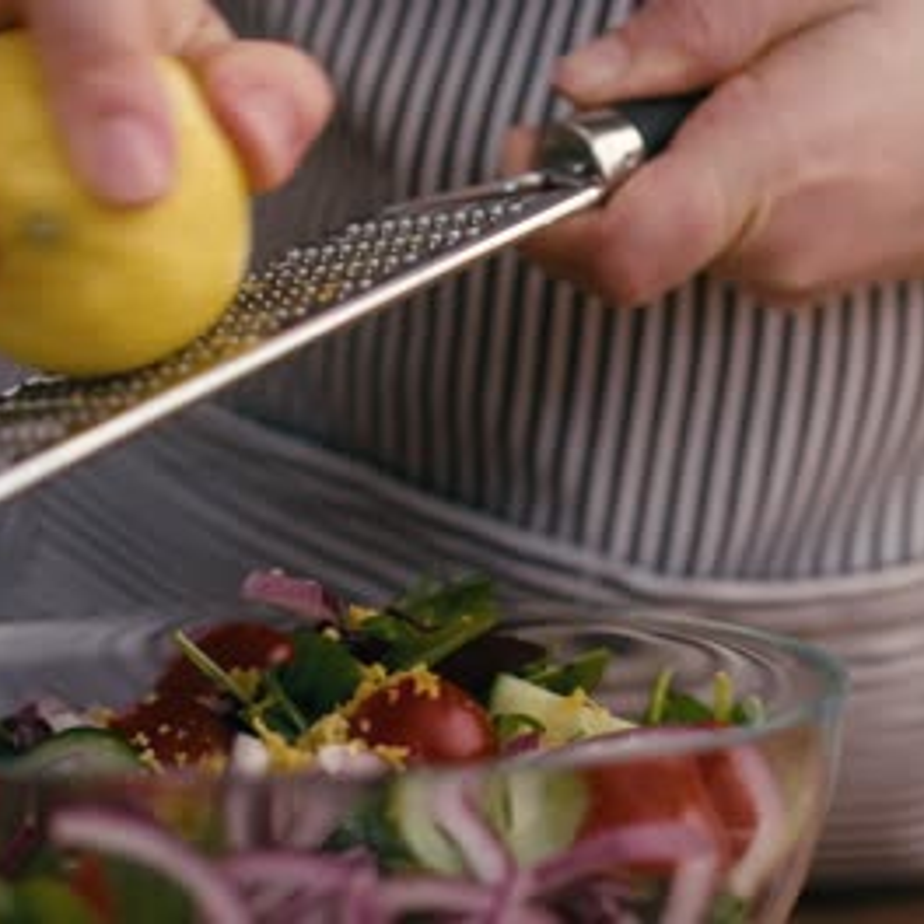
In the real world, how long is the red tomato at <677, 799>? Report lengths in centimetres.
3.2
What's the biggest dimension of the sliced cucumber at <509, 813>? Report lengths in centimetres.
3.5
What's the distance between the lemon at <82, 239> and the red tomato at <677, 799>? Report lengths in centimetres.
15.9
